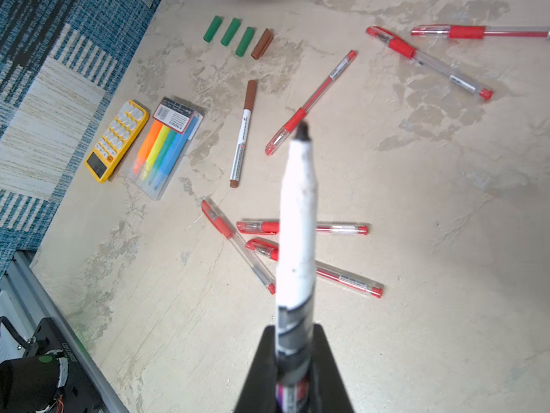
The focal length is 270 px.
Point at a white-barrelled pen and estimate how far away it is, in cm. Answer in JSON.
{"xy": [295, 274], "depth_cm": 6.9}
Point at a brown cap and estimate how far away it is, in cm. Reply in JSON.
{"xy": [265, 39], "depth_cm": 39.3}
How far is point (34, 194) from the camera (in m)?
0.567
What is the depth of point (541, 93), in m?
0.228
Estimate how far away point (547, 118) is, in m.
0.221
